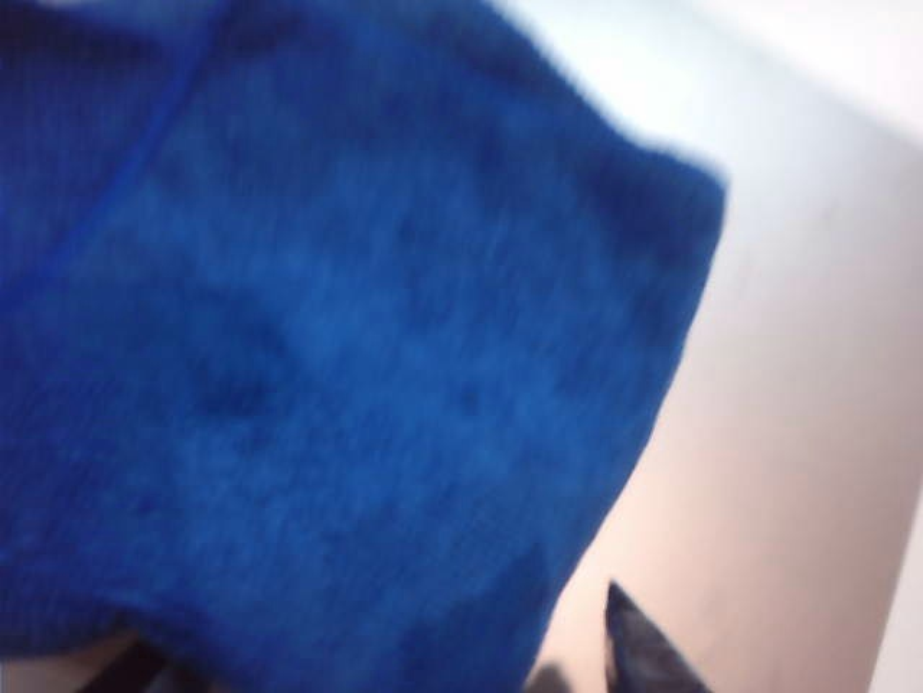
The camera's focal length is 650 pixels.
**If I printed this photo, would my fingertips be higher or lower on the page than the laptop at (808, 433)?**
lower

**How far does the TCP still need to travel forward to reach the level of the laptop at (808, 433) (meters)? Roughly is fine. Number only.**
0.08

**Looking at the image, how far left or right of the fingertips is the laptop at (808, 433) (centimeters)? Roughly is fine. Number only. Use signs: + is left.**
-10

